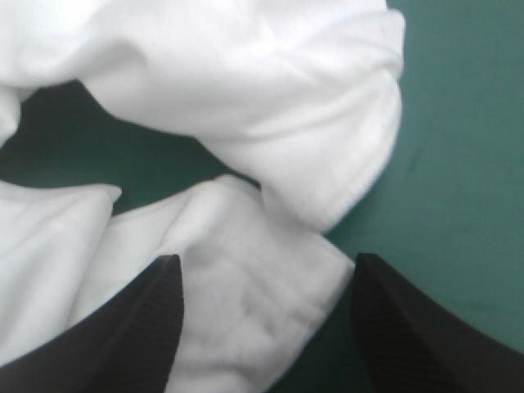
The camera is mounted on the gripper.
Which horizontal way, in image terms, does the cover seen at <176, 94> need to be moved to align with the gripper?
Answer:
Right
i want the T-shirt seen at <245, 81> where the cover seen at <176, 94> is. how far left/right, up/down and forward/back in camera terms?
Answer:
Left by 2 cm, down by 0 cm, forward by 0 cm
